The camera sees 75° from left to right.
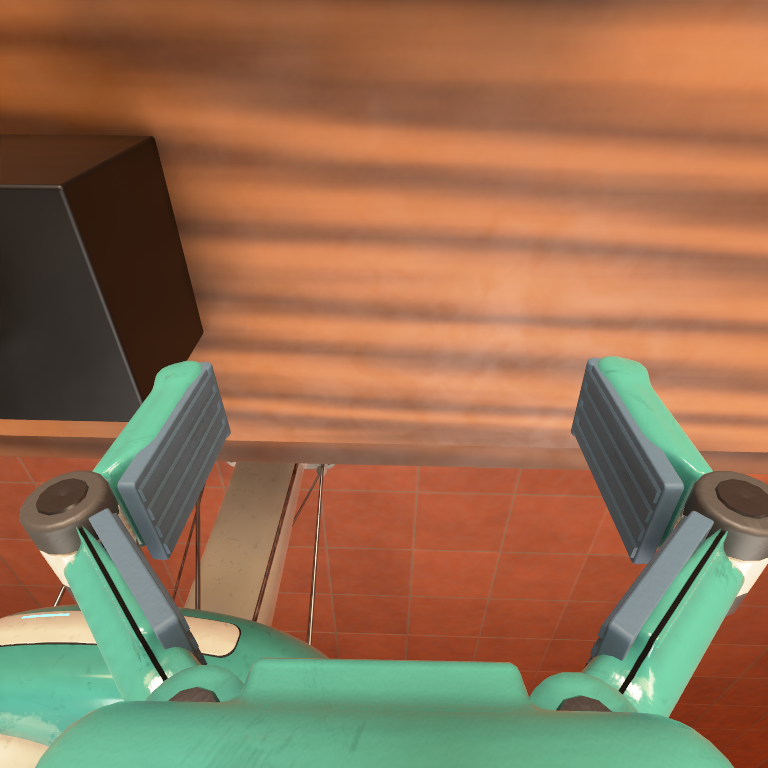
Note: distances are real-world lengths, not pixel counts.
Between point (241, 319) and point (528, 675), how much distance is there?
2790mm

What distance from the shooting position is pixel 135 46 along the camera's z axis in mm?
236

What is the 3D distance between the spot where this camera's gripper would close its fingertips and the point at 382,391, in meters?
0.221

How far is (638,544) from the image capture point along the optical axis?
0.102 m

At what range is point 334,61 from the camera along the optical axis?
237 millimetres

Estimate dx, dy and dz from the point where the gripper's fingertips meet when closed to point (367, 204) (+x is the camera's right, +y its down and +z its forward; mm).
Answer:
(-13, -103, 141)

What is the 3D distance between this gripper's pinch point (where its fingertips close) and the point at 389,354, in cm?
20.3

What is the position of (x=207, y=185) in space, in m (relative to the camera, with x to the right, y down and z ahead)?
(-0.097, -0.109, 0.274)

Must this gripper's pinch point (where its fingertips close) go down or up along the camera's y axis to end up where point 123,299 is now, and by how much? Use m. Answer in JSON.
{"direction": "up", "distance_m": 0.042}

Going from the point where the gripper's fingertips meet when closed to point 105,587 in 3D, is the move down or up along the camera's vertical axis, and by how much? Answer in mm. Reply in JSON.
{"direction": "down", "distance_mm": 30}

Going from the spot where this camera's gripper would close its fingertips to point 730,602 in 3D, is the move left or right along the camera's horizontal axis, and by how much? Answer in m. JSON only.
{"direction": "right", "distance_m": 0.054}

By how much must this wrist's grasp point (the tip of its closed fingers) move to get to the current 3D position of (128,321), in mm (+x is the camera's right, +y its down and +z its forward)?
(-124, -33, 100)

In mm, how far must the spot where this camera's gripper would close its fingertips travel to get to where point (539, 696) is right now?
84

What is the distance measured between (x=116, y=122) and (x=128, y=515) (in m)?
0.235

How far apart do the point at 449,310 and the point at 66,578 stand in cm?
25.9

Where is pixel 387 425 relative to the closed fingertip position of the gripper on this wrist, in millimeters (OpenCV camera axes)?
(-1, 28, 241)

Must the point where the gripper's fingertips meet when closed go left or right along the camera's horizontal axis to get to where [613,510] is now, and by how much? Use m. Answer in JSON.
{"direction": "right", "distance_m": 0.048}

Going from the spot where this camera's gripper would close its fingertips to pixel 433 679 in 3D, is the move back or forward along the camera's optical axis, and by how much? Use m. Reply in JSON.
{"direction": "back", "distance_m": 0.079}

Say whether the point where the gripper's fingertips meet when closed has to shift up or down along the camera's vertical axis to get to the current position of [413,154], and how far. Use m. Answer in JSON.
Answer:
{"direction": "up", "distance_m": 0.123}

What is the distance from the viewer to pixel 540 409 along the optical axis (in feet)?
1.192
